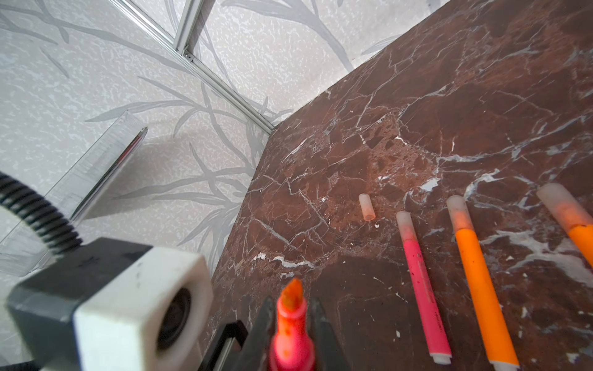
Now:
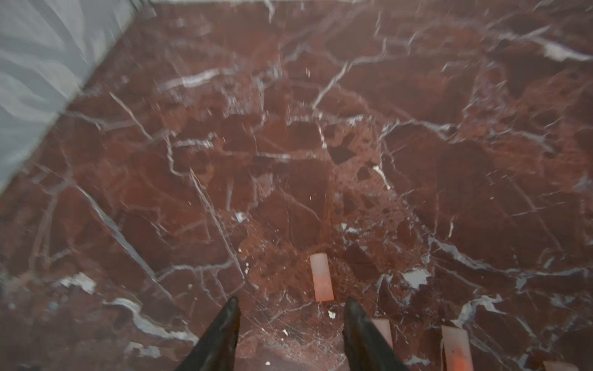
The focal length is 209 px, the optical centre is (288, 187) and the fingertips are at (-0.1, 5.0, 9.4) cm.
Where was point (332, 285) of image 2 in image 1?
[375, 210]
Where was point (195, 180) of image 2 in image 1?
[301, 192]
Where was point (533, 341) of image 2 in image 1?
[531, 186]
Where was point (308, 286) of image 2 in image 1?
[361, 217]
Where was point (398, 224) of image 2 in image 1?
[414, 160]
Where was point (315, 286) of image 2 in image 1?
[362, 211]
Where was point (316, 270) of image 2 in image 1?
[362, 203]
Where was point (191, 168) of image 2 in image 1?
[299, 188]
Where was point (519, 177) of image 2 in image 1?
[508, 85]
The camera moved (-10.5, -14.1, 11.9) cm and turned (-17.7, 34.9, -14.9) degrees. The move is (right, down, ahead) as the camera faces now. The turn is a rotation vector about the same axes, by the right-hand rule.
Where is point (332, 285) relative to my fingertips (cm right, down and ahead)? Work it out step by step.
Match in image 1: (375, 210)
Lens distortion: small
Corrected for the turn = (375, 210) rotated by (17.7, -34.9, 14.9) degrees = (243, 148)
Parallax in y = 148 − 285 = -137 px
Pixels from centre = 148 − 187 = -39 px
Depth = (focal length × move down − pixels from centre × move ahead) / parallax = (209 × (-14.1) − (-39) × 11.9) / (-137) = (-2946.9 − (-464.1)) / (-137) = -2482.8 / (-137) = 18.1 cm
Right of the camera ≈ 3.8 cm
Down from the camera ≈ 8.0 cm
From the fingertips = (right, down, depth) − fingertips = (3.8, 8.0, 18.1) − (-0.1, 5.0, 9.4) = (3.9, 3.0, 8.7) cm
Would the fingertips close on that exact spot? no
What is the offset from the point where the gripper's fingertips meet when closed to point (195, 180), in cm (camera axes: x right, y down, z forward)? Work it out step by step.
Match in image 1: (301, 192)
Lens distortion: small
Corrected for the turn = (301, 192) rotated by (17.7, -34.9, 14.9) degrees = (166, 104)
Parallax in y = 104 − 180 = -76 px
Pixels from centre = 104 − 187 = -83 px
Depth = (focal length × move down − pixels from centre × move ahead) / parallax = (209 × (-14.1) − (-83) × 11.9) / (-76) = (-2946.9 − (-987.7)) / (-76) = -1959.2 / (-76) = 25.8 cm
Right of the camera = (x − centre x) × depth / focal length = (195 − 288) × 25.8 / 209 = -11.5 cm
Down from the camera = (y − centre y) × depth / focal length = (180 − 187) × 25.8 / 209 = -0.9 cm
From the fingertips = (right, down, depth) − fingertips = (-11.5, -0.9, 25.8) − (-0.1, 5.0, 9.4) = (-11.4, -5.9, 16.4) cm
Would the fingertips close on that exact spot? no
